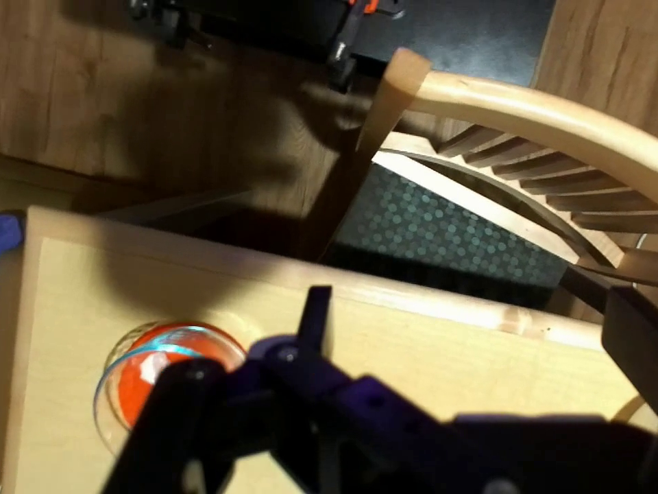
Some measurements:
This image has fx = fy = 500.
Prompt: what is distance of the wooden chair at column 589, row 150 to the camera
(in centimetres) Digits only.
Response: 42.8

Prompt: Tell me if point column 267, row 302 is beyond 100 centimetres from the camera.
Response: no

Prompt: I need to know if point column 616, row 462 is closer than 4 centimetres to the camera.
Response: no

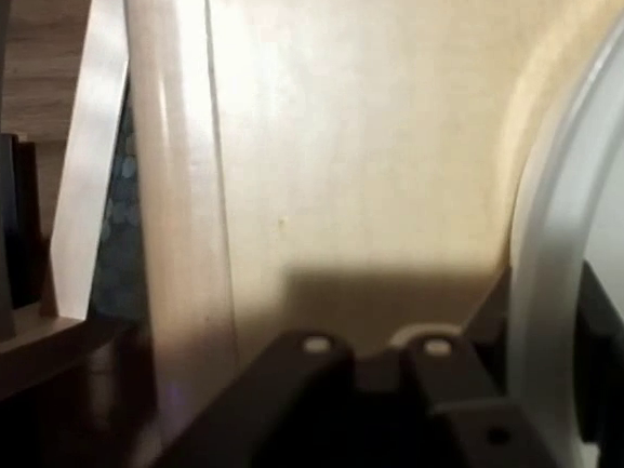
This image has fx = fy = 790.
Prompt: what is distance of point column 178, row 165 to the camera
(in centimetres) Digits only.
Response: 22.8

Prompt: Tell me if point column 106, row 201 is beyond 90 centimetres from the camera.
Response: no

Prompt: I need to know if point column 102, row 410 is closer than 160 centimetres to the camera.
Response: yes

